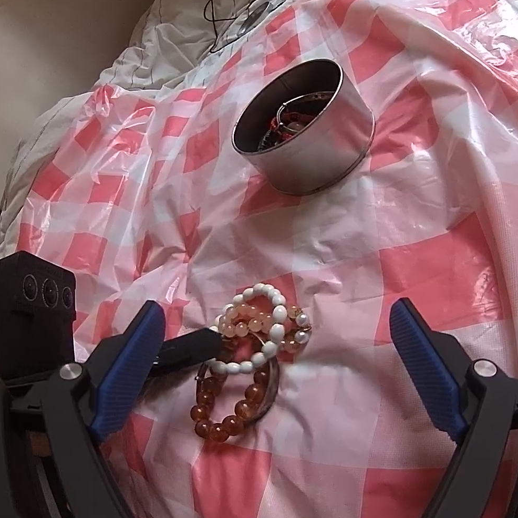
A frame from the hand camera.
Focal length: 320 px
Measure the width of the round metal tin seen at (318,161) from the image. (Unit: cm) 8.9 centimetres
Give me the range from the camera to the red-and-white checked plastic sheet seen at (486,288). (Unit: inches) 4.3 inches
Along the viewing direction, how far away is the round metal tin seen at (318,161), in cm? 20.8 centimetres
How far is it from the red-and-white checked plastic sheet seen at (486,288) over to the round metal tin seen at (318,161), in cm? 13.2 centimetres
